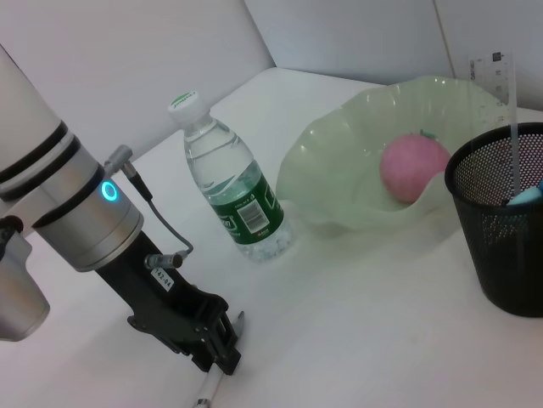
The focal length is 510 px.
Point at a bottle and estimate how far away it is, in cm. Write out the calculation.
Location: (225, 170)
Opposite edges: (184, 95), (272, 256)
Size in the image = √((272 - 184)² + (256 - 95)²) = 183 px
Physical size ≈ 17.9 cm
Distance from the camera = focal length · physical size / size in the image = 510 · 17.9 / 183 = 49.9 cm
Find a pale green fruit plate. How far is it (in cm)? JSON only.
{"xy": [328, 173], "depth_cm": 55.6}
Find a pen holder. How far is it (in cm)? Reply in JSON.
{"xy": [504, 235], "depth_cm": 31.0}
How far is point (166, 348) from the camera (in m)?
0.481
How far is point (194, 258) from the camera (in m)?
0.575
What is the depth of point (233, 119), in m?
0.835
